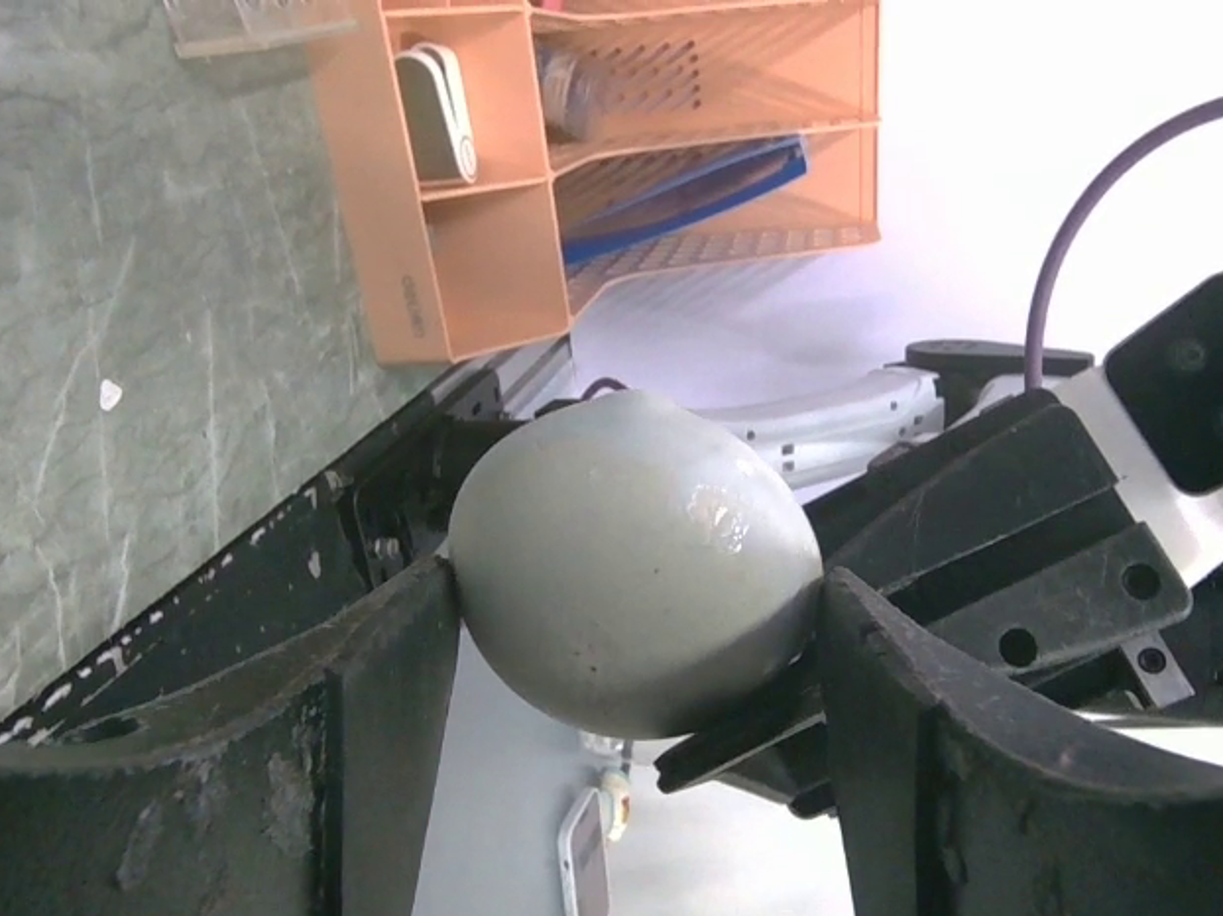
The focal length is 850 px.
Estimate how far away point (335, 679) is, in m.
0.09
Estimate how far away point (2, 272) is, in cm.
24.2
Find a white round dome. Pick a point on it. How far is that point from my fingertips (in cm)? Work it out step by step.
Where the fingertips would meet: pixel (641, 577), depth ≈ 14.9 cm
White round dome: pixel (628, 531), depth ≈ 12.9 cm
Forward = object depth - fingertip depth = 12.9 - 14.9 = -2.0 cm
Right of the fingertips ≈ -0.1 cm
Down from the fingertips ≈ -0.9 cm
Distance = sqrt(forward^2 + right^2 + down^2) = sqrt((-2.0)^2 + (-0.1)^2 + (-0.9)^2) = 2.2 cm
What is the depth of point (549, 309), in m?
0.48
